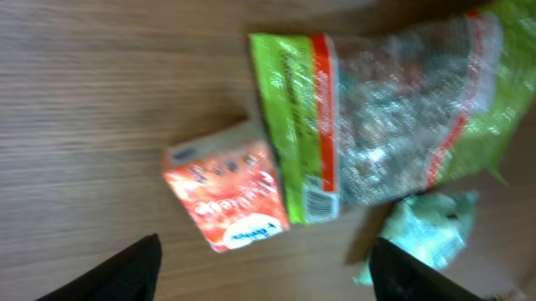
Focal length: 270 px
From the camera's view, which side of the red packet at column 219, row 166 should you push, left or right, to slide it away from the barcode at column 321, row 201?
(1) right
(2) left
(1)
Which way does the barcode slide in the picture if it's pulled away from the red packet at column 219, row 166, right or left?
(1) left
(2) right
(2)
